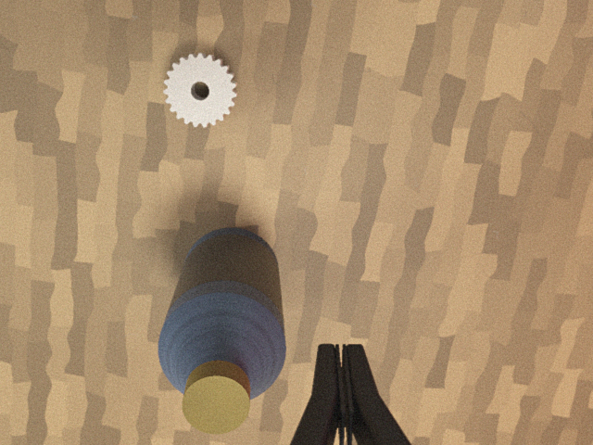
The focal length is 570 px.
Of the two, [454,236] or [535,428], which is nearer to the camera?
[454,236]

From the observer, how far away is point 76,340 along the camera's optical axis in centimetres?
40.7

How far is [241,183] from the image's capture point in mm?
381

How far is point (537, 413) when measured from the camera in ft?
1.480

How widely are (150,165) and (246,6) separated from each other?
118mm

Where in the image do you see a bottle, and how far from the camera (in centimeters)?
(224, 328), 27.3 centimeters

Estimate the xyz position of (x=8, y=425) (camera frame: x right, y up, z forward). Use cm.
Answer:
(-21.5, -15.2, 42.3)

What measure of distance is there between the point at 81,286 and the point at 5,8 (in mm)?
183

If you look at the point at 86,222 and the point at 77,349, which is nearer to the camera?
the point at 86,222

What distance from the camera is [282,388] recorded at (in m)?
0.430

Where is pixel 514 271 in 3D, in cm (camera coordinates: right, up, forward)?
(15.9, -3.6, 41.3)

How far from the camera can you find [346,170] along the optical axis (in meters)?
0.383

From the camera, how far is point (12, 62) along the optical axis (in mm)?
349

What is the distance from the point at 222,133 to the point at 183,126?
2.5 centimetres

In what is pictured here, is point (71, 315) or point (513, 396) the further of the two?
point (513, 396)

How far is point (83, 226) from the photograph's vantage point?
0.382 m

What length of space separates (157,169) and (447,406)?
0.285m

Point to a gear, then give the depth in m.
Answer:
(188, 95), 0.341 m

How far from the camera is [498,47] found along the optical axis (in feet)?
1.199
